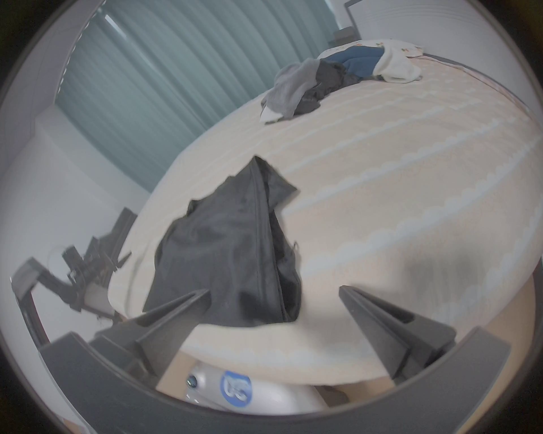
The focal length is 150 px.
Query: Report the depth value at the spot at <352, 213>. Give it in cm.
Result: around 13.5 centimetres
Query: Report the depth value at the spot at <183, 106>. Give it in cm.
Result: around 119.3 centimetres
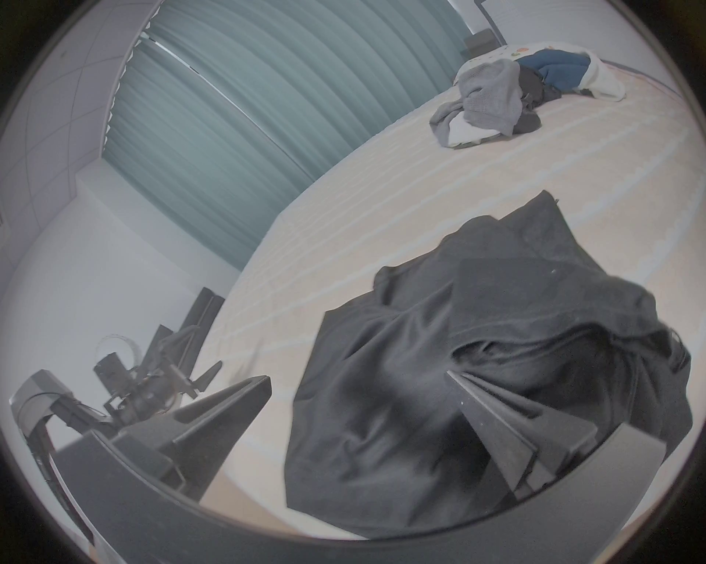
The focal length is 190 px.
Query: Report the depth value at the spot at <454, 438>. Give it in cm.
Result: around 8.2 centimetres
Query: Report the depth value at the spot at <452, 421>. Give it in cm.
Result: around 8.9 centimetres
